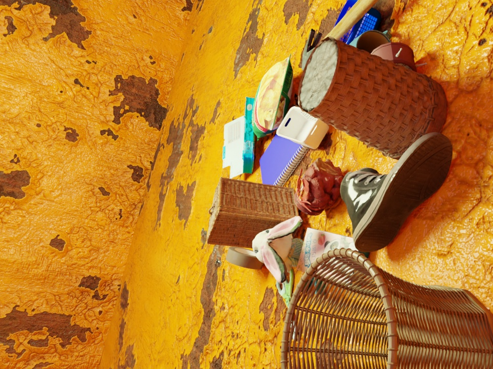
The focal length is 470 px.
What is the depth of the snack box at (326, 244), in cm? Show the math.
Opposite edges: (301, 249), (357, 249)
Physical size: about 10.5 cm
Apparent size = 357 - 301 = 56 px
Depth = focal length * physical size / apparent size = 470 * 10.5 / 56 = 88.1 cm
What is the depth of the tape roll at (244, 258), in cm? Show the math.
Opposite edges: (226, 254), (263, 264)
Physical size: about 9.5 cm
Apparent size = sqrt((263 - 226)^2 + (264 - 254)^2) = 38 px
Depth = focal length * physical size / apparent size = 470 * 9.5 / 38 = 117.5 cm
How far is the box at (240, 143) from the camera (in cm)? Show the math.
Opposite edges: (247, 97), (247, 173)
Physical size: about 23.5 cm
Apparent size = 173 - 97 = 76 px
Depth = focal length * physical size / apparent size = 470 * 23.5 / 76 = 145.3 cm
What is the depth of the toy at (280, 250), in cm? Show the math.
Opposite edges: (297, 216), (277, 282)
Physical size: about 14.3 cm
Apparent size = sqrt((297 - 277)^2 + (282 - 216)^2) = 69 px
Depth = focal length * physical size / apparent size = 470 * 14.3 / 69 = 97.4 cm
